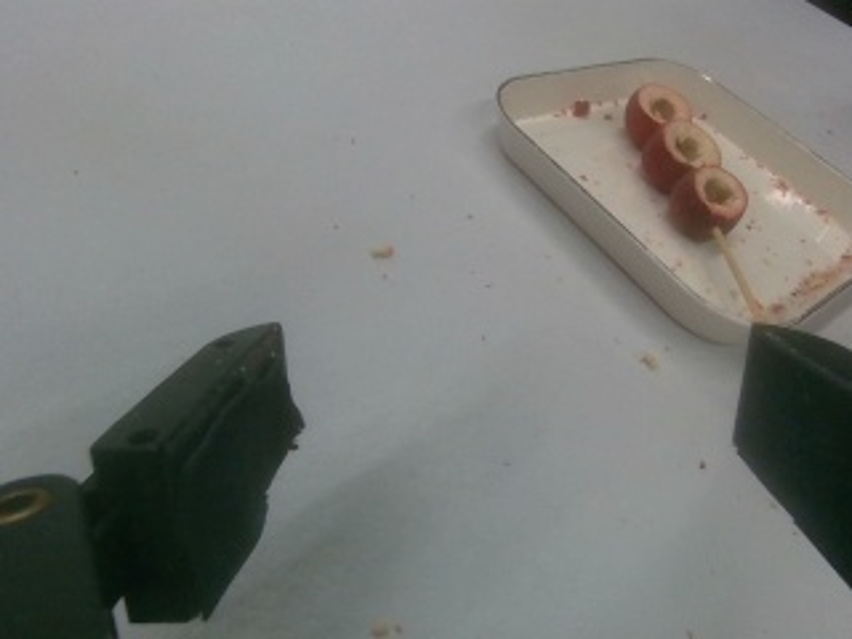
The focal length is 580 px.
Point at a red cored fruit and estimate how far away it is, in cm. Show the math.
Pixel: (706, 195)
Edges: (680, 230), (733, 178)
Size in the image = √((733 − 680)² + (230 − 178)²) = 74 px
Physical size ≈ 2.9 cm
Distance from the camera = focal length × physical size ÷ size in the image = 580 × 2.9 ÷ 74 = 22.7 cm
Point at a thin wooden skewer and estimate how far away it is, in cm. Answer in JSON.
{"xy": [717, 235], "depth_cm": 21.9}
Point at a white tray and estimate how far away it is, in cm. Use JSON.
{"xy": [816, 232], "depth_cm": 26.3}
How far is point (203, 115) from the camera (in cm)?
20.9
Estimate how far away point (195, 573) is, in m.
0.060
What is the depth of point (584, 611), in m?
0.131
